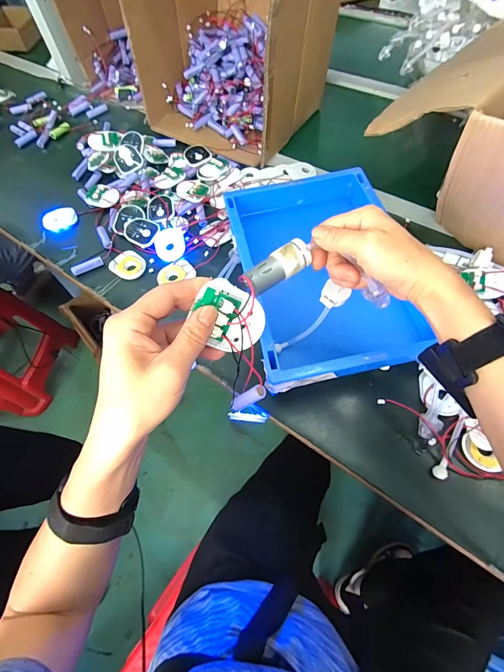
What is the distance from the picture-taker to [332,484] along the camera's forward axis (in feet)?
3.60

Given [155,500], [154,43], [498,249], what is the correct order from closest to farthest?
[498,249] → [154,43] → [155,500]

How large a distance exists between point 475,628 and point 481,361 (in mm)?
529

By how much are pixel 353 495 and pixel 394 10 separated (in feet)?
5.12

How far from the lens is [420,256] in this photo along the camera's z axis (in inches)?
9.94

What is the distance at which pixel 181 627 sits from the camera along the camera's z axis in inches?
16.19

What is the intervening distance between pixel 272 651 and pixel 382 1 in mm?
1669

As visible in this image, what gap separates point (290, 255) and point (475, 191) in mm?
339

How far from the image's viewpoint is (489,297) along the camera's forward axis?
447mm

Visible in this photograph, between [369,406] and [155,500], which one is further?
[155,500]

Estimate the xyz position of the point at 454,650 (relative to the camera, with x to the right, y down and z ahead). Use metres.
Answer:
(0.292, 0.454, 0.491)

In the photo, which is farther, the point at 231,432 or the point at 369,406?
the point at 231,432

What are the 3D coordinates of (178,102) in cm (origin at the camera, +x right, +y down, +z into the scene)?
(-16.9, -53.2, 73.9)

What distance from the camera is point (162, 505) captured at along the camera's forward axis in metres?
1.11

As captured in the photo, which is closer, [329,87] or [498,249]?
[498,249]

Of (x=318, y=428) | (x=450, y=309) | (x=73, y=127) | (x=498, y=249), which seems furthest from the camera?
(x=73, y=127)

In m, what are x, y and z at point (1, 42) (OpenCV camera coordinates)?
(-0.799, -0.938, 1.022)

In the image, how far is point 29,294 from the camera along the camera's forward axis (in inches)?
59.90

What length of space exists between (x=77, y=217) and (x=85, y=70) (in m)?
0.50

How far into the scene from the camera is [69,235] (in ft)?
1.95

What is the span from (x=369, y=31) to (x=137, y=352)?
1.45m

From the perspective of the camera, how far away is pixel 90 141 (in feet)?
2.12

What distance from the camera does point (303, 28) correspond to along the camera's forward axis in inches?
21.34
